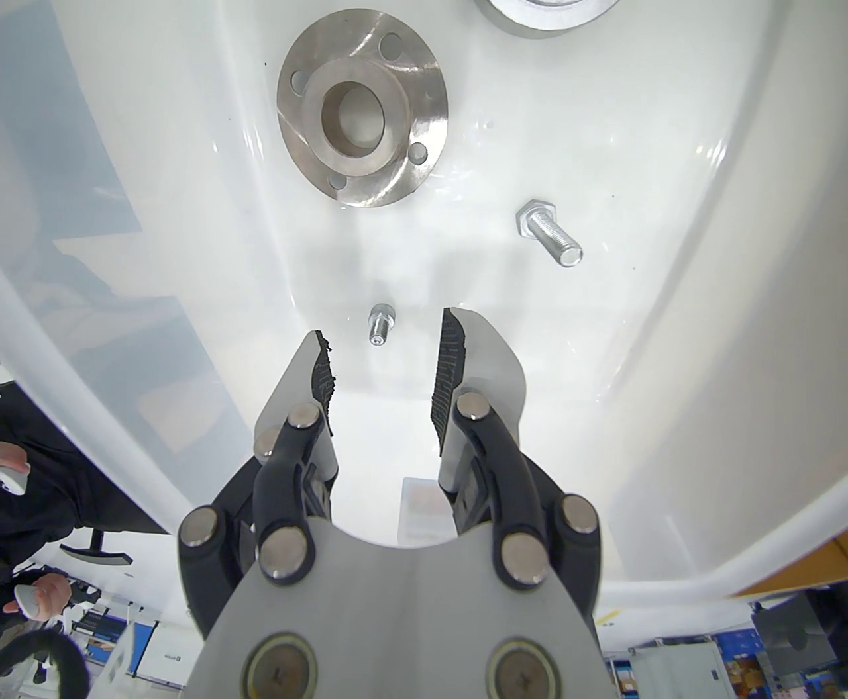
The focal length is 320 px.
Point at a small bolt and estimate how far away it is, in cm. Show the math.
Pixel: (376, 326)
Edge pixels: (381, 303), (381, 345)
Apparent span = 345 - 303 = 42 px
Real span ~ 2.0 cm
Distance from the camera = focal length * real span / apparent span = 320 * 2.0 / 42 = 15.2 cm
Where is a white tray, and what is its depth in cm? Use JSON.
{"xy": [670, 344], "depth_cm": 15.5}
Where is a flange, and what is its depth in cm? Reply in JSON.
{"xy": [362, 124], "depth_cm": 9.6}
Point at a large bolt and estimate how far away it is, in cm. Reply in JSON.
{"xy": [548, 232], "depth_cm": 10.4}
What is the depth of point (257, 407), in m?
0.211
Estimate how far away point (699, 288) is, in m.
0.135
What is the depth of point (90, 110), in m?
0.111
